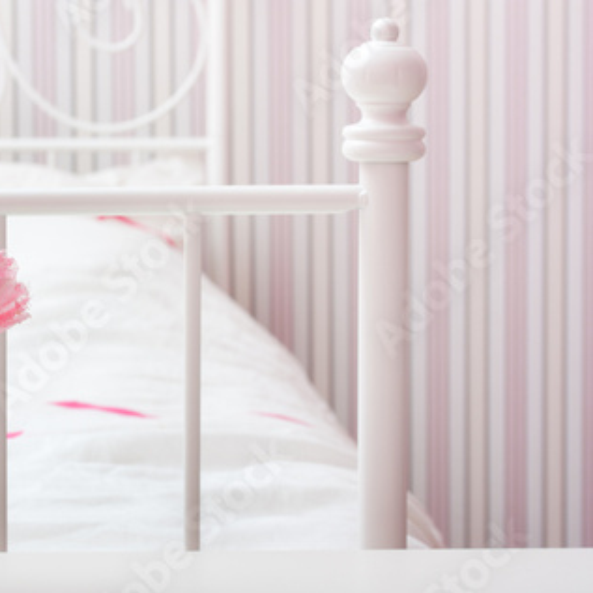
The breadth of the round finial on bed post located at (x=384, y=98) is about 0.07 metres.
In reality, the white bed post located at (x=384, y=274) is 0.04 metres wide.
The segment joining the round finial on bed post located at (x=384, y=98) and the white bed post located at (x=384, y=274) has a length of 0.16 metres.
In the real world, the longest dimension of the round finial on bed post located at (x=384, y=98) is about 0.13 metres.
